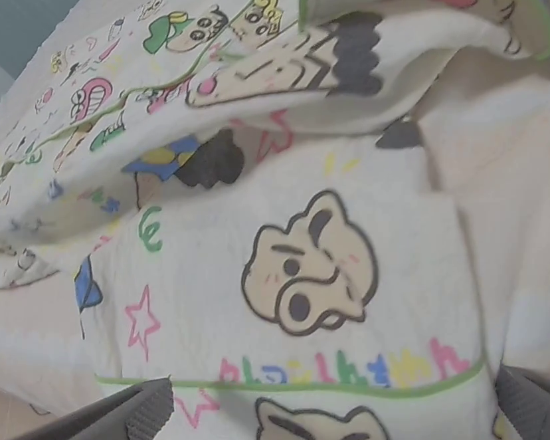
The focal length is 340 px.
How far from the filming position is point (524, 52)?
9.3 centimetres

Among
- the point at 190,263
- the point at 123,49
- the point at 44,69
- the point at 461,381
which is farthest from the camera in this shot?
the point at 44,69

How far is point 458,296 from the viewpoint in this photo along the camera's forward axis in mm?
81

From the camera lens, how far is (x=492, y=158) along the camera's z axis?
0.094 m

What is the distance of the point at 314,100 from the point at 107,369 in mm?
137

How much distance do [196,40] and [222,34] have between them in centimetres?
4.3

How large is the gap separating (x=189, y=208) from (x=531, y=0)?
0.145m

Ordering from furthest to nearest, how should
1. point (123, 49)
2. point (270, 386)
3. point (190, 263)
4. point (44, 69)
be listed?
point (44, 69)
point (123, 49)
point (190, 263)
point (270, 386)

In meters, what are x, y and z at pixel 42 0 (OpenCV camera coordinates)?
(-1.311, -1.169, 1.505)

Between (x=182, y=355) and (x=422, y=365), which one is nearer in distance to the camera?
(x=422, y=365)

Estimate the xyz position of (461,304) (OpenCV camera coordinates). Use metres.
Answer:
(0.048, 0.023, 0.080)

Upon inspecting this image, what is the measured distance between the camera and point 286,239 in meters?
0.107

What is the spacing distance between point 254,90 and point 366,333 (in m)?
0.077

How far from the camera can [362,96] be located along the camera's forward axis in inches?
3.76

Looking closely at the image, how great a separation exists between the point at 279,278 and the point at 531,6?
12.3 cm

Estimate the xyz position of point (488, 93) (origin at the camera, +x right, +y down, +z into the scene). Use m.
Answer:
(0.076, -0.046, 0.104)

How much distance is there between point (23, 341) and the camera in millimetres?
186

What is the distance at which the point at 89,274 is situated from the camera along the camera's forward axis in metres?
0.151

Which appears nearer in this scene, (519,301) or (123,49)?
(519,301)

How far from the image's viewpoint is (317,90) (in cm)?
9.4

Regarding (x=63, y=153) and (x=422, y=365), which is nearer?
(x=422, y=365)

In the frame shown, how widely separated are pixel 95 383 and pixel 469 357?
15.4 centimetres

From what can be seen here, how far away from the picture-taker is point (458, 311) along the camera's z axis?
3.14 inches
